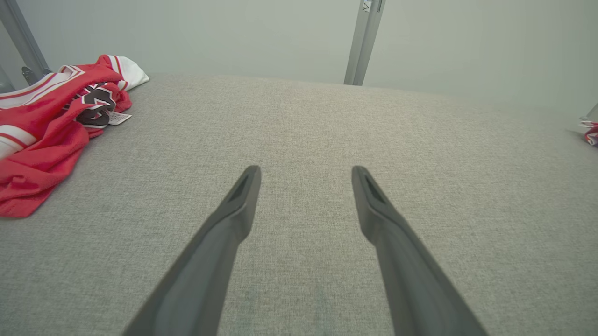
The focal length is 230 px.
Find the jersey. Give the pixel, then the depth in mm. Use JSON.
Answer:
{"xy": [52, 126], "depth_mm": 201}

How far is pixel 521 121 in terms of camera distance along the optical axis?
369mm

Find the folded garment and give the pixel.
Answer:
(591, 133)

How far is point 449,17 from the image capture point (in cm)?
60.2

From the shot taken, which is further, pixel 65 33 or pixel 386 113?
pixel 65 33

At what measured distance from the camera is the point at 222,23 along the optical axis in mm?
586

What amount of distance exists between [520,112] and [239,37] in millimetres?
649

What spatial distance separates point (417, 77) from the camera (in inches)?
27.80

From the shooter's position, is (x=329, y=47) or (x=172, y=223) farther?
(x=329, y=47)

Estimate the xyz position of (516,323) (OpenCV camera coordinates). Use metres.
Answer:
(0.150, 0.112, 0.146)

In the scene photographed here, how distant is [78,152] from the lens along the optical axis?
0.217 m

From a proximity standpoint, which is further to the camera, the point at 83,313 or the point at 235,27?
the point at 235,27

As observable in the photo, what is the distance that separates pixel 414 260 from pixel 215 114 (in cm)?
28.0

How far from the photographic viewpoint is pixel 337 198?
20.7cm

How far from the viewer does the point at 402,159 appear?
252 millimetres

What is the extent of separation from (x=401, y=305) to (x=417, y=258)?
14 mm

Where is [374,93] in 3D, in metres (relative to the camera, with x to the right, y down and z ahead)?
(0.130, -0.116, 0.391)

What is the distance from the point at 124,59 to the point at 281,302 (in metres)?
0.417

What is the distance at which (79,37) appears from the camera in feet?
1.876
